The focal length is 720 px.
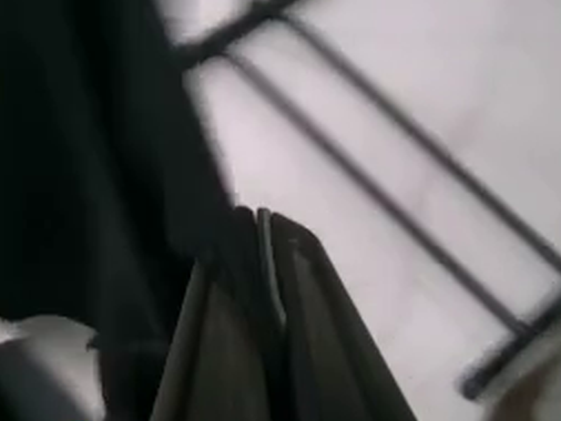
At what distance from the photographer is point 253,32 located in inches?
52.57

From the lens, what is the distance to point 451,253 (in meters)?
1.193

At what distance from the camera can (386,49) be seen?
137.4 centimetres

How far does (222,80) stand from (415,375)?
592mm

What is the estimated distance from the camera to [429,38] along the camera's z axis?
1402 mm

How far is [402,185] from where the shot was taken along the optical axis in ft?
4.070

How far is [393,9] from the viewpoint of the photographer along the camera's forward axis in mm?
1423

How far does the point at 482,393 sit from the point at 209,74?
687 mm

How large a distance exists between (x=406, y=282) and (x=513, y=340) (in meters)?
0.178

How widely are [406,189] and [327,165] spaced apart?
139 mm

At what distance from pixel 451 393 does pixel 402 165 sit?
1.281 feet

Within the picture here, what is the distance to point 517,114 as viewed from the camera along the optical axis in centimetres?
135.4

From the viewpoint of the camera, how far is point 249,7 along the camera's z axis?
1300mm

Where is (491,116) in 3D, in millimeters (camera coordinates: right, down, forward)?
(369, -165, 1342)

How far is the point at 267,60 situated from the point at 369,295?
46.8 centimetres

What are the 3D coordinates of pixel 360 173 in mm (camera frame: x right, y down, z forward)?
(129, -59, 1229)

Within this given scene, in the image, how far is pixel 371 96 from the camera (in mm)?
1312

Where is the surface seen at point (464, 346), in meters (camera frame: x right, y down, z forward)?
(0.277, 0.209, 1.123)
